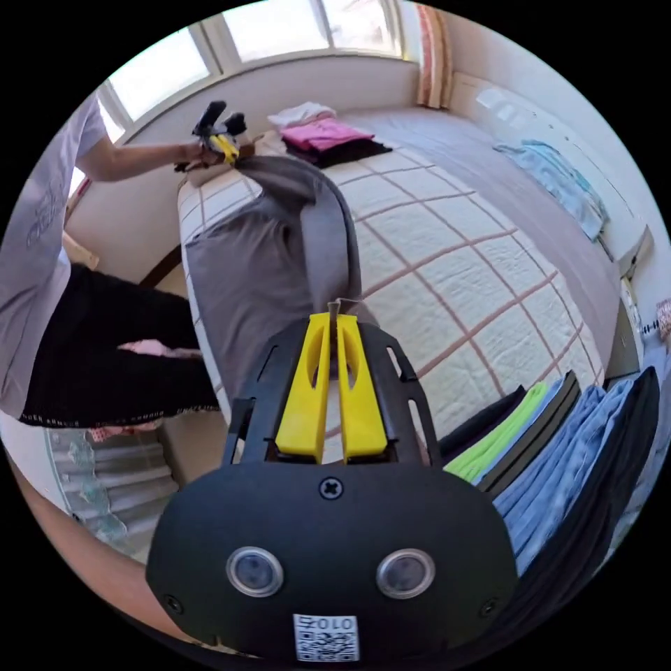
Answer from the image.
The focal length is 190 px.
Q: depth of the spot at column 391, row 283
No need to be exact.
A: Roughly 33 centimetres.
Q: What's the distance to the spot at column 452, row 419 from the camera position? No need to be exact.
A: Depth: 26 centimetres.
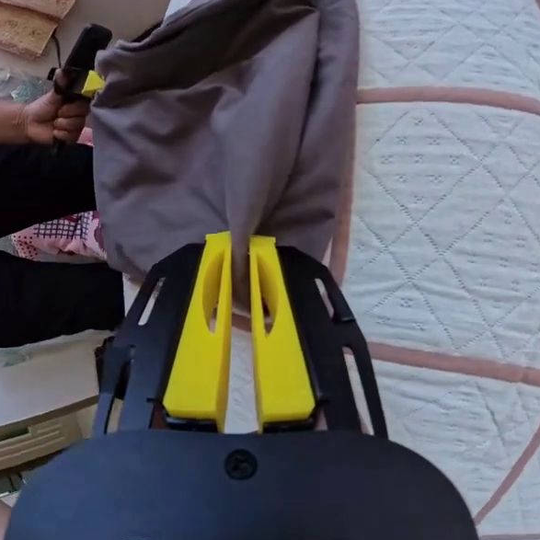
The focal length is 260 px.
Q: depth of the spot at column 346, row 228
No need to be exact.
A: Roughly 15 centimetres.
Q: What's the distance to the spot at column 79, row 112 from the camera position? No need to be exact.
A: Depth: 22 centimetres.
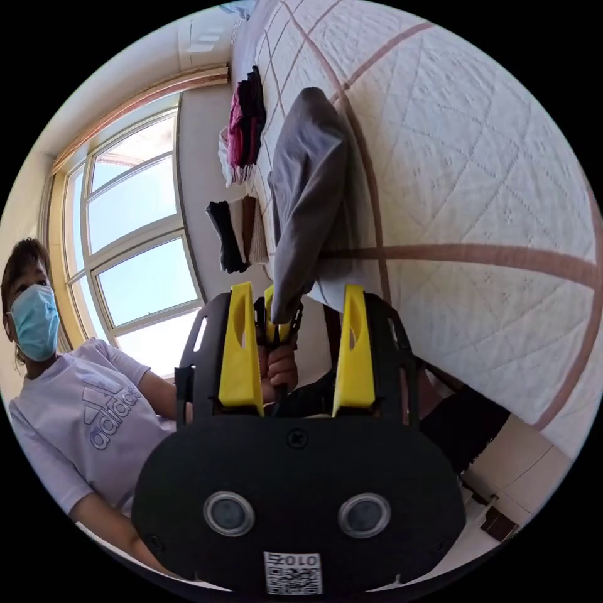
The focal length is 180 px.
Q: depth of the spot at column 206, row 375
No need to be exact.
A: Roughly 7 centimetres.
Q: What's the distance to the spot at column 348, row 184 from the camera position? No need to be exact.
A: Depth: 17 centimetres.
